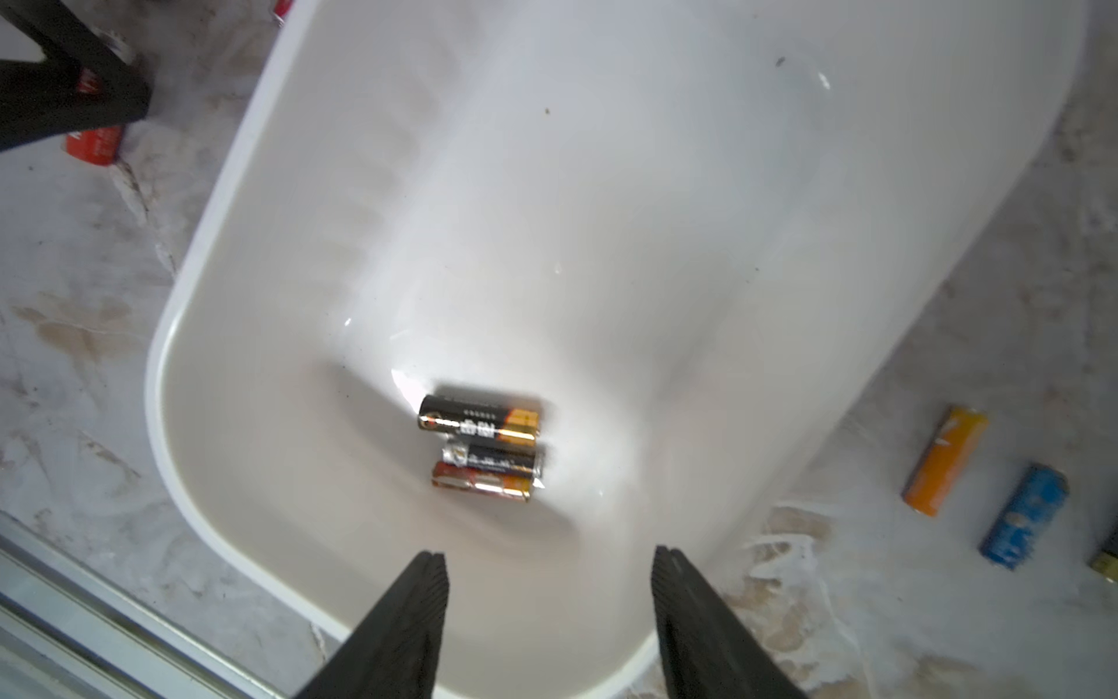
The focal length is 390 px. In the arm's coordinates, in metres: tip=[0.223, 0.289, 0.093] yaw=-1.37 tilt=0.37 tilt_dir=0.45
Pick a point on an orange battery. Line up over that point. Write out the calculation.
Orange battery: pixel (964, 423)
Going straight down, the gripper lands at: (570, 453)
Offset right in the picture ≈ 0.155 m
Offset up in the picture ≈ 0.018 m
Picture right, in the arm's axes = (cos(yaw), sin(yaw)) = (cos(-1.37), sin(-1.37)) = (0.199, -0.980)
Picture up, in the arm's axes = (-sin(yaw), cos(yaw)) = (0.980, 0.199)
Move = offset right × picture right + offset up × picture up = 0.155 × (0.199, -0.980) + 0.018 × (0.980, 0.199) = (0.048, -0.148) m
New position = tip + move = (0.223, 0.289) + (0.048, -0.148) = (0.271, 0.141) m
Distance to move = √(0.048² + (-0.148)²) = 0.156 m
Lined up before moving (within 0.02 m)? 0.156 ≥ 0.02, so no
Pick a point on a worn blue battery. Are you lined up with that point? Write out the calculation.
Worn blue battery: pixel (1011, 540)
Going straight down, the gripper lands at: (570, 453)
Offset right in the picture ≈ 0.178 m
Offset up in the picture ≈ -0.027 m
Picture right, in the arm's axes = (cos(yaw), sin(yaw)) = (cos(-1.37), sin(-1.37)) = (0.199, -0.980)
Picture up, in the arm's axes = (-sin(yaw), cos(yaw)) = (0.980, 0.199)
Move = offset right × picture right + offset up × picture up = 0.178 × (0.199, -0.980) + (-0.027) × (0.980, 0.199) = (0.009, -0.180) m
New position = tip + move = (0.223, 0.289) + (0.009, -0.180) = (0.232, 0.109) m
Distance to move = √(0.009² + (-0.180)²) = 0.180 m
Lined up (within 0.02 m)? 0.180 ≥ 0.02, so no
